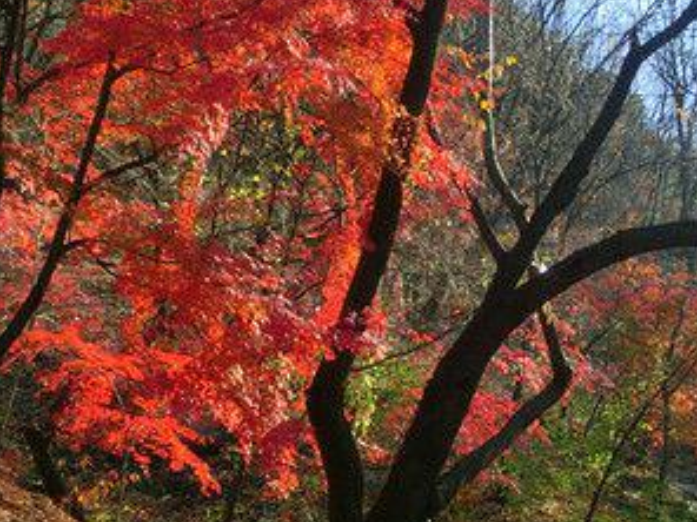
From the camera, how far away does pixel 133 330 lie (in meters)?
11.1

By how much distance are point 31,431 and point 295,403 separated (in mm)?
4698

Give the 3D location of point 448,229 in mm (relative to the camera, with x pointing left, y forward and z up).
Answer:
(-1804, 21174, 571)

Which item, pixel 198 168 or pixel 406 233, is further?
pixel 406 233

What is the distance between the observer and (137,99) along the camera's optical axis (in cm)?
1016

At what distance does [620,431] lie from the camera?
22.1 m

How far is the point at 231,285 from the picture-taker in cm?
911

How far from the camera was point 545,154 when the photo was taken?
25.4 m

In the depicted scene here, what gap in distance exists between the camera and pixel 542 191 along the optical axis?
934 inches

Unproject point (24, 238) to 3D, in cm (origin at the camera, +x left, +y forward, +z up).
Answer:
(295, 1125, 20)

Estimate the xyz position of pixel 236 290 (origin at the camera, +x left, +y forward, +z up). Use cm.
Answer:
(84, 911, -23)

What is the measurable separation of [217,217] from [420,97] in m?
7.12

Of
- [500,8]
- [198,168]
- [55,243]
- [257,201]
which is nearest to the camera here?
[55,243]

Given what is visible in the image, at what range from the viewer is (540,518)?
2210cm

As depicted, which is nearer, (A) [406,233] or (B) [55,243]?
(B) [55,243]

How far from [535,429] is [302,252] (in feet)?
27.0

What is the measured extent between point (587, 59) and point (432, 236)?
8.21m

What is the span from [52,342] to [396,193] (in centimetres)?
362

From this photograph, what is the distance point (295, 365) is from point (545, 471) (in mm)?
13850

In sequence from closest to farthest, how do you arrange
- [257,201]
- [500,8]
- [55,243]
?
[55,243], [257,201], [500,8]

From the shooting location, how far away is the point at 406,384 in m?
19.9

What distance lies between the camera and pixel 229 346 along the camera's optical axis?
9.77 m
